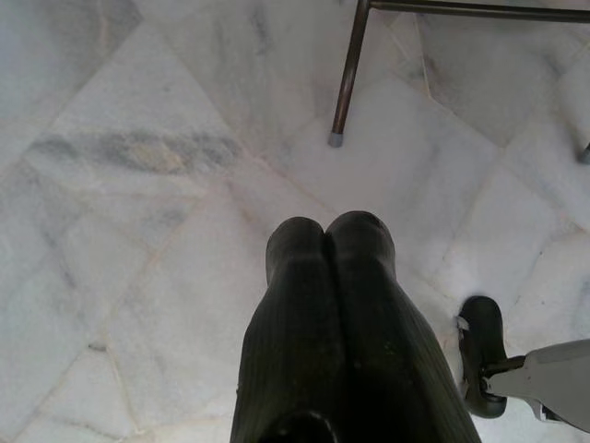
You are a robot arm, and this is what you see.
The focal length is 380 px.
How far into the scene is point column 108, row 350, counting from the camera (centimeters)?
59.9 centimeters.
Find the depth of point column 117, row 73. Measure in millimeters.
652 millimeters.
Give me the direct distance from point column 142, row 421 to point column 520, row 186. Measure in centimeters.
71.2 centimeters.
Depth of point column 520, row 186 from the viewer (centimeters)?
60.8 centimeters.
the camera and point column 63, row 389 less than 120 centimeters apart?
Yes.
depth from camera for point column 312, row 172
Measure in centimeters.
61.7 centimeters.
